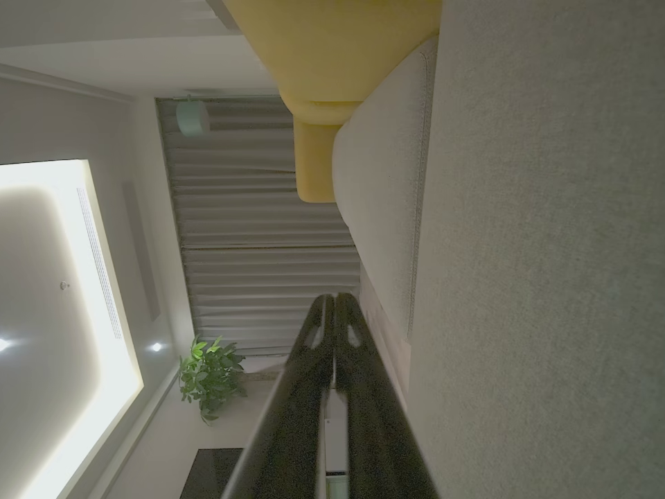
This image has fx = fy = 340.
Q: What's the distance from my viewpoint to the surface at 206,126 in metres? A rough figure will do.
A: Its depth is about 3.1 m.
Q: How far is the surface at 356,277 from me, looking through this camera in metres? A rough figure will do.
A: About 4.1 m from the camera.
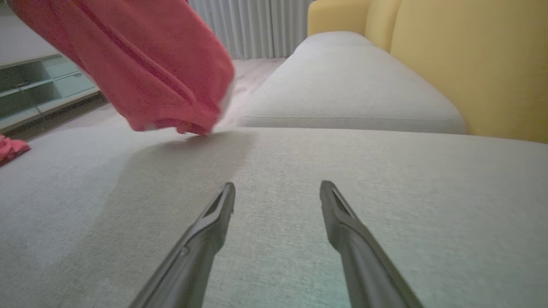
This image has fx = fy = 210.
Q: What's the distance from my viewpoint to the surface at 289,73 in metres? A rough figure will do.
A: Its depth is about 0.7 m.
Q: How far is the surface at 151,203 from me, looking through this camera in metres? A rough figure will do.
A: About 0.2 m from the camera.
